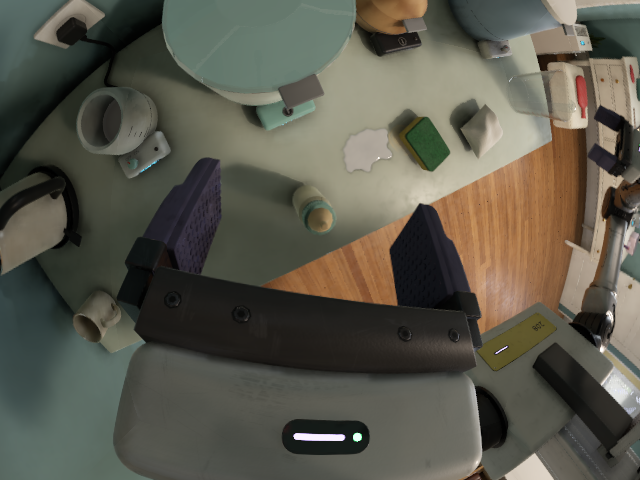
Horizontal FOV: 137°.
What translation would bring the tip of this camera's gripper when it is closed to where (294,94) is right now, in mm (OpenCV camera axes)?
(-22, -122, 96)

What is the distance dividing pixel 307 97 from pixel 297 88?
13mm

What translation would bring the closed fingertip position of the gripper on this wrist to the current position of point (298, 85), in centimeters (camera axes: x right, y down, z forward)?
(-1.8, -13.1, 9.3)

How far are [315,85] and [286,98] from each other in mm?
31

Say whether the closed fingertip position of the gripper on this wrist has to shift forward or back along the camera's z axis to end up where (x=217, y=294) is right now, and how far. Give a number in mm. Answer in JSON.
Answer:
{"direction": "back", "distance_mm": 68}

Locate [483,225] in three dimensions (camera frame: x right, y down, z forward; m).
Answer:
(1.207, -0.107, 1.722)

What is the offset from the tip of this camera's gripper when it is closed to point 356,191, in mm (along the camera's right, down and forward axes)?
(71, -76, 367)

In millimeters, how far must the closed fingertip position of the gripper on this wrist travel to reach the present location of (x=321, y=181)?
358

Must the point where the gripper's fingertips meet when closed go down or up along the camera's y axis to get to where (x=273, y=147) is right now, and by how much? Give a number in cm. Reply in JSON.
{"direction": "up", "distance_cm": 14.3}

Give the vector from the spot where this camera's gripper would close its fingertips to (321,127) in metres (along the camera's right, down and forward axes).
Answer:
(0.005, -0.181, 0.308)

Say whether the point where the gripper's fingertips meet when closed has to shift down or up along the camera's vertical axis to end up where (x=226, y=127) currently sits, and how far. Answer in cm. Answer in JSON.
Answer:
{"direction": "up", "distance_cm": 17.4}

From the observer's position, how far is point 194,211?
88mm

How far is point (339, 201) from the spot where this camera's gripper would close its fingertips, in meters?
0.374

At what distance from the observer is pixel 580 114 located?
1143mm

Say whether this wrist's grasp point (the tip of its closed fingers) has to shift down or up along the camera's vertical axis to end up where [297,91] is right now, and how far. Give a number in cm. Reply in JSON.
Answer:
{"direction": "up", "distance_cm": 12.5}

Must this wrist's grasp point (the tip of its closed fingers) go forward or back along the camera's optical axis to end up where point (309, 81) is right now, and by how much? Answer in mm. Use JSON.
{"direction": "forward", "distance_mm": 93}

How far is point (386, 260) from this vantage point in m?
1.644

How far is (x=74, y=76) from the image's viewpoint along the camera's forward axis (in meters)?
0.287

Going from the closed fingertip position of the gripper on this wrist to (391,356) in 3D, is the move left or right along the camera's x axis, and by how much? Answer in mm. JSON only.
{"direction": "right", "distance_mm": 20}

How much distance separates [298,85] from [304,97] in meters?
0.013
